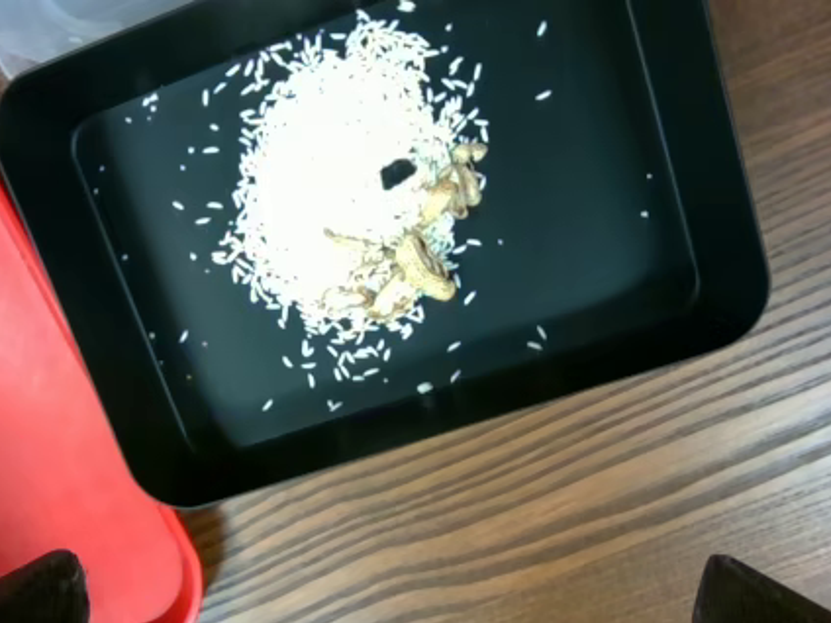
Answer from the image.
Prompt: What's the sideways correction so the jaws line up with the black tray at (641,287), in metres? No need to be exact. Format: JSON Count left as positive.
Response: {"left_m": -0.11}

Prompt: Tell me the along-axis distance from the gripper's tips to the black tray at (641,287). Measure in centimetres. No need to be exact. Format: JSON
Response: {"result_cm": 19}

